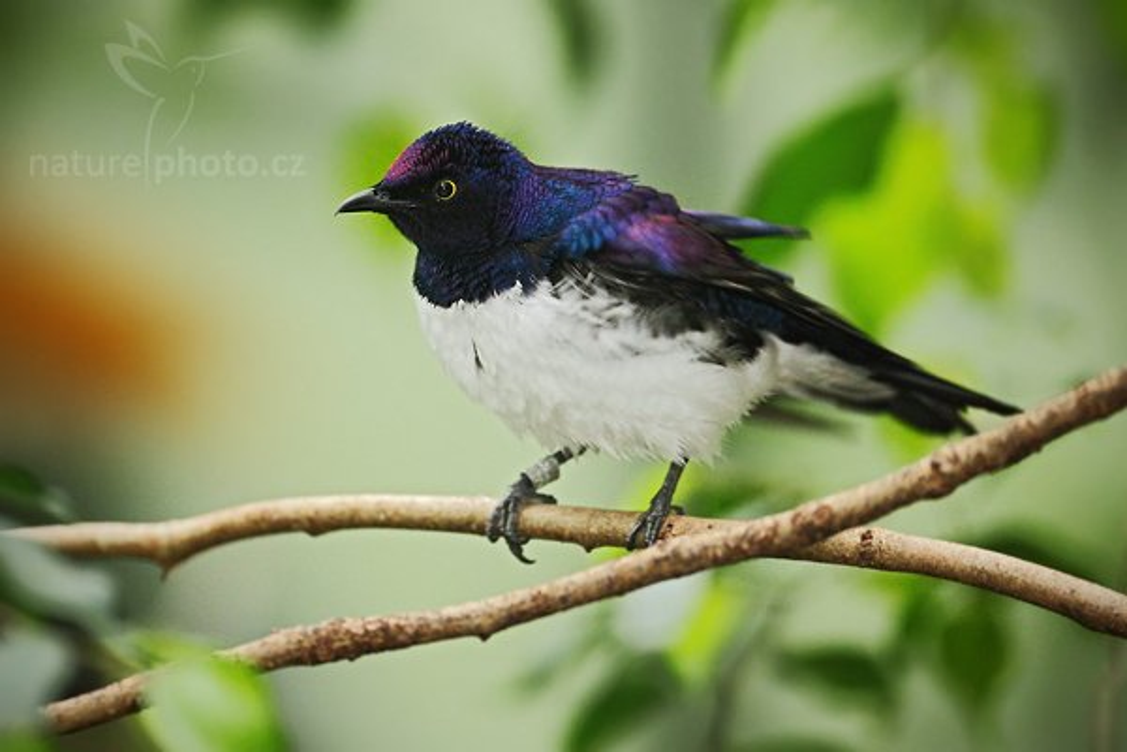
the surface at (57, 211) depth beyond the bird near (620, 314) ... 0.12 m
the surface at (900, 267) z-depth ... 0.51 m
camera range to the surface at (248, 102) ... 0.64 m
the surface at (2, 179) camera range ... 0.59 m
